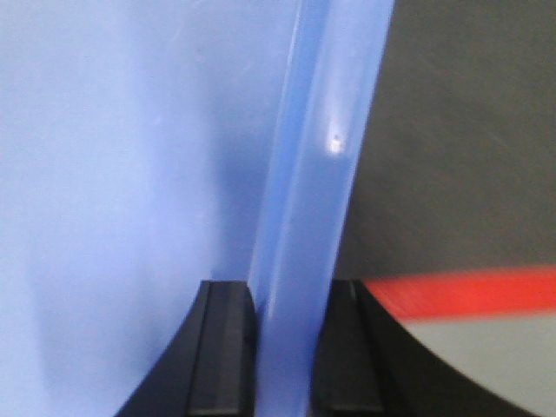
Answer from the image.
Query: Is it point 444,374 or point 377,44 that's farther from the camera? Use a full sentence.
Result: From the camera's viewpoint, the farther of point 444,374 and point 377,44 is point 377,44.
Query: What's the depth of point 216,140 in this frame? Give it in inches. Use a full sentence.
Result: Relative to the camera, point 216,140 sits at a depth of 6.2in.
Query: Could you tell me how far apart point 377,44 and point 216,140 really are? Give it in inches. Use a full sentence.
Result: The distance of point 377,44 from point 216,140 is about 2.9in.
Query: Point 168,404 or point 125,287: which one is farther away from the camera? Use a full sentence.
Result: In terms of distance to the camera, between point 168,404 and point 125,287 the larger belongs to point 125,287.
